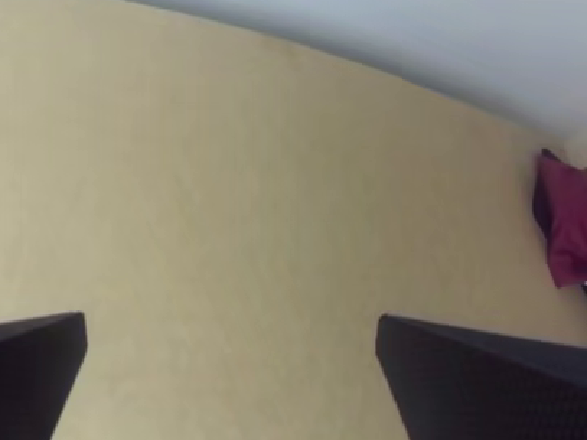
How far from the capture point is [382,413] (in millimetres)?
359

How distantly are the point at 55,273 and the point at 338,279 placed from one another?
0.698 feet

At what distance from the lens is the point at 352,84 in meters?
0.52

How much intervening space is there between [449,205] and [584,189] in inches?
10.86

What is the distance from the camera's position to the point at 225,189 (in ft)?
1.21

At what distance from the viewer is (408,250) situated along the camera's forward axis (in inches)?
17.79

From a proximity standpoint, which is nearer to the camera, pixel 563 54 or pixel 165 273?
pixel 165 273

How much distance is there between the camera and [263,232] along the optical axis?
0.37 meters

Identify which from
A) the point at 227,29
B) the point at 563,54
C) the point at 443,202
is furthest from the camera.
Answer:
the point at 563,54

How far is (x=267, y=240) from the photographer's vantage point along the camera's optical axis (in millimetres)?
369

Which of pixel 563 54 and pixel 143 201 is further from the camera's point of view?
pixel 563 54

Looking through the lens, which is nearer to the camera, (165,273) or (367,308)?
(165,273)

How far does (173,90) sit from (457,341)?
34.8 cm

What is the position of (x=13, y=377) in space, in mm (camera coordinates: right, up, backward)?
(-46, -27, -70)

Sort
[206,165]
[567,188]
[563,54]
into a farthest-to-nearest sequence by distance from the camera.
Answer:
1. [563,54]
2. [567,188]
3. [206,165]

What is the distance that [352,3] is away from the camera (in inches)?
23.27

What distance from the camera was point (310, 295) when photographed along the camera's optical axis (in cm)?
36.9

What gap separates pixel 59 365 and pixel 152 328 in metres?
0.21

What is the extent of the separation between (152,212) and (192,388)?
120mm

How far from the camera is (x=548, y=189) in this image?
0.64 meters

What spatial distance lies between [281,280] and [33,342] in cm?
28.6

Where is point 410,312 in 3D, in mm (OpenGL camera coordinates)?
(102, -80, -420)

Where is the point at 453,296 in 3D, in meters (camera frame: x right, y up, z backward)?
(0.156, -0.074, -0.460)
